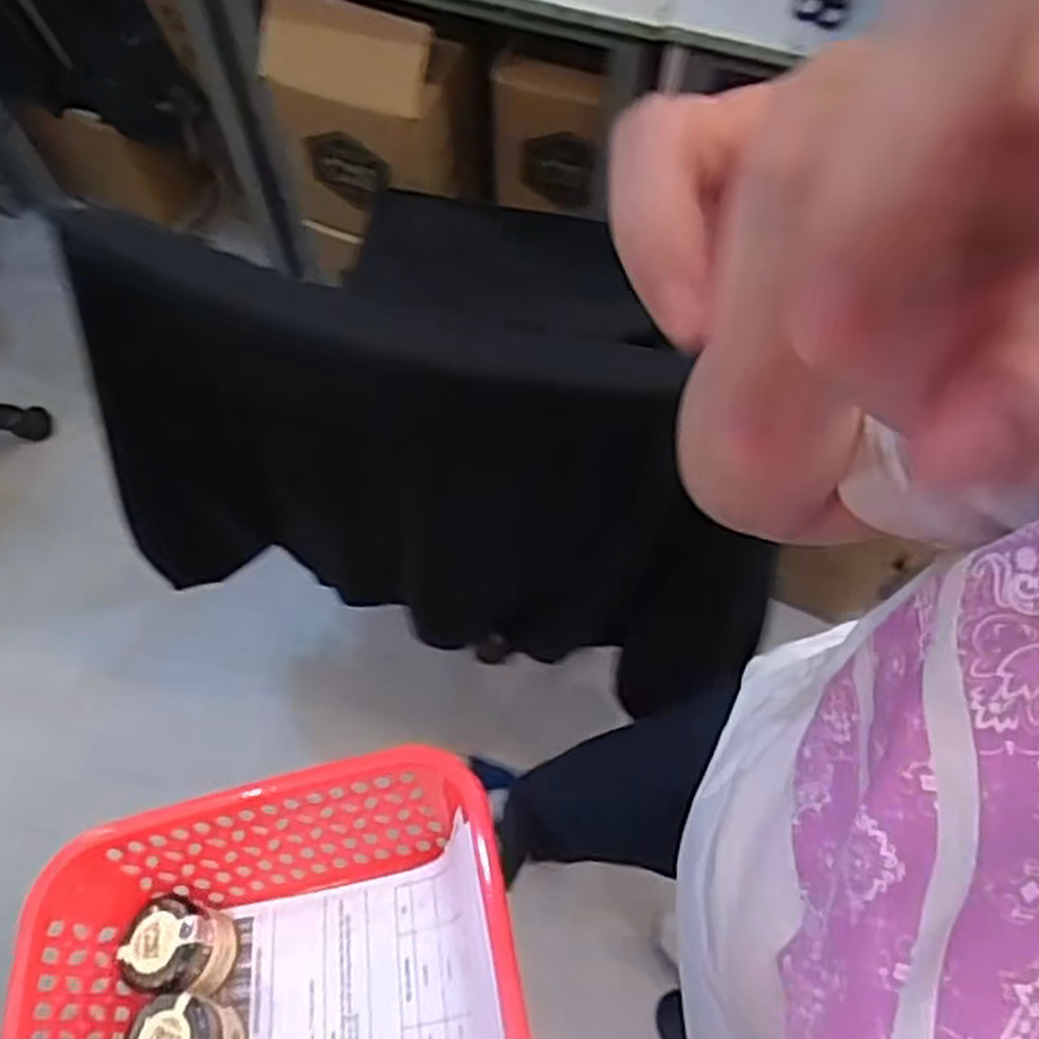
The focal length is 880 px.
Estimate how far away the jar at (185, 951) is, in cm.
43.5
